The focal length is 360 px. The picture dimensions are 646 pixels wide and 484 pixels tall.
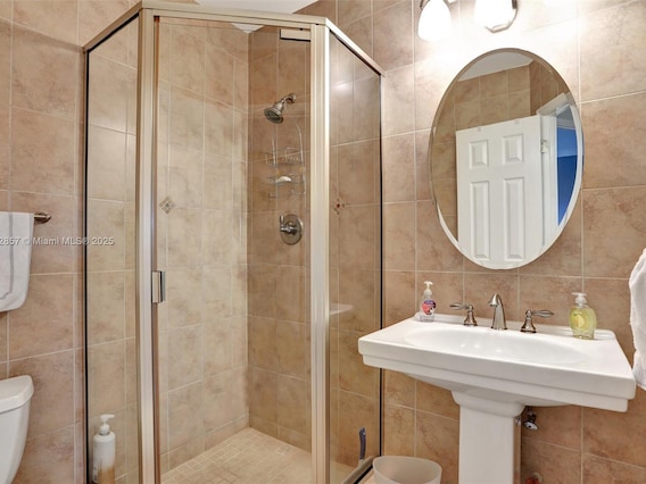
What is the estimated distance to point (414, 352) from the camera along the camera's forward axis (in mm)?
1116

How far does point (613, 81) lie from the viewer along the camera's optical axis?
4.06 ft

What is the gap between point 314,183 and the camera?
1.37 metres

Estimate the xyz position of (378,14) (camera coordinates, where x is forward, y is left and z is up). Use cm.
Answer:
(176, -27, 111)

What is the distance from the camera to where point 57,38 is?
1463mm

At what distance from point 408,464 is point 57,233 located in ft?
5.69

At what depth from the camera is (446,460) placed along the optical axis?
155 cm

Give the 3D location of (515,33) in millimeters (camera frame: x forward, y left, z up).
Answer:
(1413, -760, 823)

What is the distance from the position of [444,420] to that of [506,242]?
806mm

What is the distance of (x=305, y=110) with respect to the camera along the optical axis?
1371 millimetres

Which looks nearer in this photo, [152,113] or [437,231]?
[152,113]

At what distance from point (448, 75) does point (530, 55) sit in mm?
313

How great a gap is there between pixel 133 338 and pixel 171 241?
37cm

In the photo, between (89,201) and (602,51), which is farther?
(89,201)

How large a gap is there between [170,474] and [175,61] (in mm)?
1501

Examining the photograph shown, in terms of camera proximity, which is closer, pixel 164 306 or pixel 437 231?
pixel 164 306

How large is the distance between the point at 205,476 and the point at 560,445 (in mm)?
1331

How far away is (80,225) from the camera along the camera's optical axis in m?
1.53

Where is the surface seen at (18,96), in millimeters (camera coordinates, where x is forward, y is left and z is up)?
(1368, 1120, 539)

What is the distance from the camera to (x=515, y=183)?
4.57 ft

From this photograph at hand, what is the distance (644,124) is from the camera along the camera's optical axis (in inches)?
47.0
